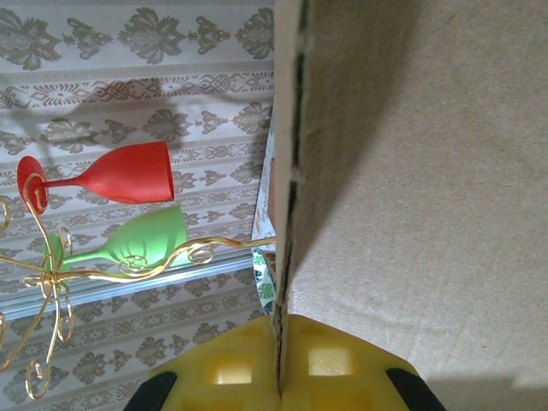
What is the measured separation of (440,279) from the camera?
0.167 meters

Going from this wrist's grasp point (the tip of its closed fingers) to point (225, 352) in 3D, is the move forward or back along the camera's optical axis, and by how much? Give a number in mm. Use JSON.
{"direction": "back", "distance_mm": 22}

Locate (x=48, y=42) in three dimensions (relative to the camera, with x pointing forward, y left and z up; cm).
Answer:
(35.9, 24.8, 17.7)

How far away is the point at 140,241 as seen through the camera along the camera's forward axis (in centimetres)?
42.3

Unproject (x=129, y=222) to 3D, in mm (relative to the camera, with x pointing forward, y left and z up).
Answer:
(439, 193, -22)

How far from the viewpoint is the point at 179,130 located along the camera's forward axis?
20.40 inches

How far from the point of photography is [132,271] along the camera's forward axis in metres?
0.433

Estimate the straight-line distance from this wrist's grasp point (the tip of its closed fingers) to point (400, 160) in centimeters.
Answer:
8.3

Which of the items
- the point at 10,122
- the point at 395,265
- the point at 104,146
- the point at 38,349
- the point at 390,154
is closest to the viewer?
the point at 390,154

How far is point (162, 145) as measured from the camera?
0.431 meters

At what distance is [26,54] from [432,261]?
44.8 cm

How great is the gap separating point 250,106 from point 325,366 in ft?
1.596

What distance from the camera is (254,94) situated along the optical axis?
50.1cm

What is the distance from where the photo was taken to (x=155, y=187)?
42.3 centimetres

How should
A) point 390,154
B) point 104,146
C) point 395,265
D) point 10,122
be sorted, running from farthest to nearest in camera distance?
1. point 104,146
2. point 10,122
3. point 395,265
4. point 390,154

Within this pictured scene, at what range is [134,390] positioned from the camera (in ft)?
2.466

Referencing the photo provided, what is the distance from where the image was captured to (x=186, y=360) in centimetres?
6.8

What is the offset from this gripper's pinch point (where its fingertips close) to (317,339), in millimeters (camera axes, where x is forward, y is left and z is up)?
(-18, -8, 5)

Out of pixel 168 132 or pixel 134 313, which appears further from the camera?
pixel 134 313

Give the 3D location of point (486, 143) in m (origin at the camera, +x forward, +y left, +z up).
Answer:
(0.137, -0.087, 0.026)

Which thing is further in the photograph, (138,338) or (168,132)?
(138,338)

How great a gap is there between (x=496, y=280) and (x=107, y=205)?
618mm

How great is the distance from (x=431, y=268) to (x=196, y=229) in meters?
0.673

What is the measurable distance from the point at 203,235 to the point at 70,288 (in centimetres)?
35.6

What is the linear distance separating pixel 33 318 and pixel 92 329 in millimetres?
142

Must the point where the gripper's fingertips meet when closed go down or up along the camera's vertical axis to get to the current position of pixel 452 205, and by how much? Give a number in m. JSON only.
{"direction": "up", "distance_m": 0.036}

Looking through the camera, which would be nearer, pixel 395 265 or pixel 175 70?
pixel 395 265
